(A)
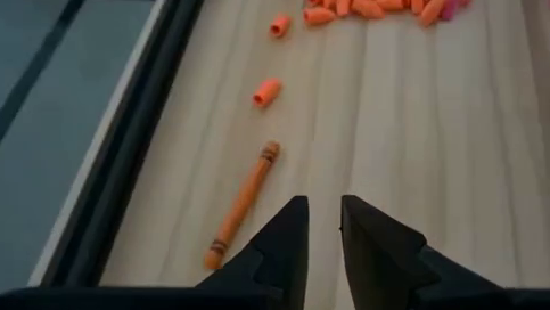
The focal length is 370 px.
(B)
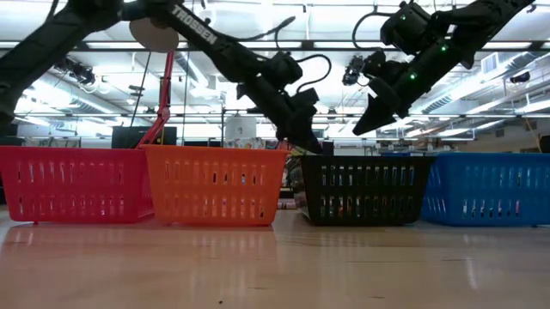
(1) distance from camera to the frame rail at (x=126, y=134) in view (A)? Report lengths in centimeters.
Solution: 22.4 cm
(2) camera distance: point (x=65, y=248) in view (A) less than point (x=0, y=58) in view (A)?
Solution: yep
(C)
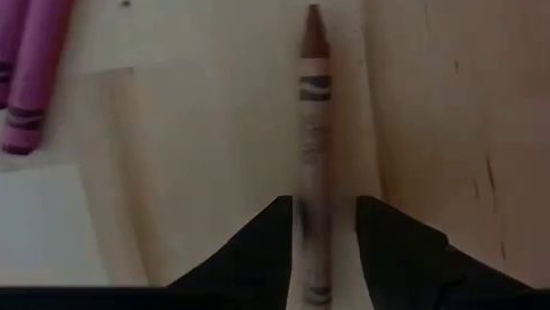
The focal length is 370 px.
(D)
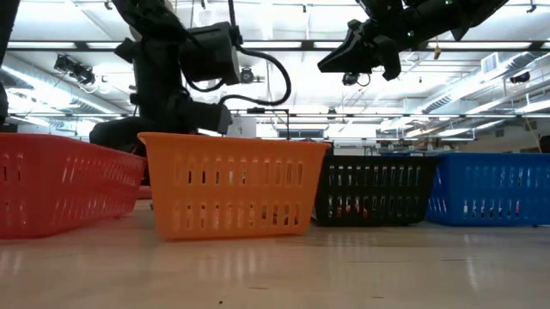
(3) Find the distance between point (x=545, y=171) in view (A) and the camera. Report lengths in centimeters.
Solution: 20.3 cm
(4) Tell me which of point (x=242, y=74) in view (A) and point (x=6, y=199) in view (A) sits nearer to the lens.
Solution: point (x=242, y=74) in view (A)
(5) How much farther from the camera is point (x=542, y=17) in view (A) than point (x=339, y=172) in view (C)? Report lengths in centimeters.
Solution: 14.1 cm
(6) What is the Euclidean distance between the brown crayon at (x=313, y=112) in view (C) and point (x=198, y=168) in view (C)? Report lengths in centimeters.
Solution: 3.9 cm
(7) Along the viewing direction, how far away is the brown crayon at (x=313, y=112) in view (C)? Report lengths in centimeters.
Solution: 10.1 cm
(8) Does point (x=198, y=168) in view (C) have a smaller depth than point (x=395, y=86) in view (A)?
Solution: yep
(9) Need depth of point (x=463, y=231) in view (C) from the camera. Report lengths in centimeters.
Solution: 10.7 cm
